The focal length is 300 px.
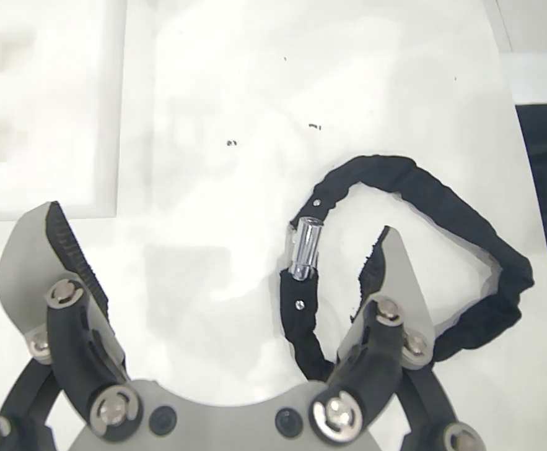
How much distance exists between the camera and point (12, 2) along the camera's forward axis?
0.236m

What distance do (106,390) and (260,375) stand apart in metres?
0.212

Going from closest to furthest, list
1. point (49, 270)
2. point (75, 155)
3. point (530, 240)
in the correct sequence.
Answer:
point (49, 270) < point (75, 155) < point (530, 240)

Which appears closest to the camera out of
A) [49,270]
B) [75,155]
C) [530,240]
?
[49,270]

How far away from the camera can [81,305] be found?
0.246 feet

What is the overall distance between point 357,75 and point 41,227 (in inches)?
12.12

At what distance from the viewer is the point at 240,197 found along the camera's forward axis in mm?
269

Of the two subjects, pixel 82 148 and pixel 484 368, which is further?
pixel 484 368

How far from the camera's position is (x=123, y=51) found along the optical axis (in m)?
0.274

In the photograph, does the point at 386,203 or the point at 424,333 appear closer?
the point at 424,333

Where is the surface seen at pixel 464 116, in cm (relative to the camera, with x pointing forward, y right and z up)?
(30.9, 18.7, 10.7)

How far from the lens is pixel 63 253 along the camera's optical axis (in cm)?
8.6

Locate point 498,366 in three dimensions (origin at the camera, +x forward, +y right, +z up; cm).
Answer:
(27.5, 19.2, -12.1)

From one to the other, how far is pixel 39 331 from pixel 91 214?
7.32 inches

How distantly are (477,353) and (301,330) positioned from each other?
0.159 metres

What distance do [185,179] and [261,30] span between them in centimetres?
17.8

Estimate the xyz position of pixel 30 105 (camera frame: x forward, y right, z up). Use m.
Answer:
(0.224, -0.214, 0.106)

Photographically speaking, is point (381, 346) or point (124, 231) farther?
point (124, 231)

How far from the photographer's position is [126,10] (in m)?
0.282

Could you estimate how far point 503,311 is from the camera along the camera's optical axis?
10.25 inches

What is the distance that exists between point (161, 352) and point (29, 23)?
1.092 feet

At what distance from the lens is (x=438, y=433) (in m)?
0.073

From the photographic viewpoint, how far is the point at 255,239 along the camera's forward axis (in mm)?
265
